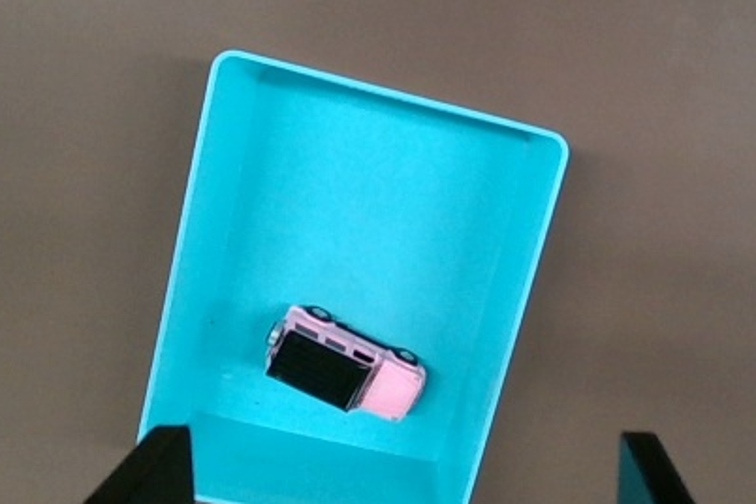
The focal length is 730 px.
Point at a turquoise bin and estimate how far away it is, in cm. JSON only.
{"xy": [377, 205], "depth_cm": 58.7}
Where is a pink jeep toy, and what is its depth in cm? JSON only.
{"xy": [318, 356], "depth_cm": 55.1}
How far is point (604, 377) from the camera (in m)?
0.623
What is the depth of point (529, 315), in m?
0.612
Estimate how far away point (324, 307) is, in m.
0.600
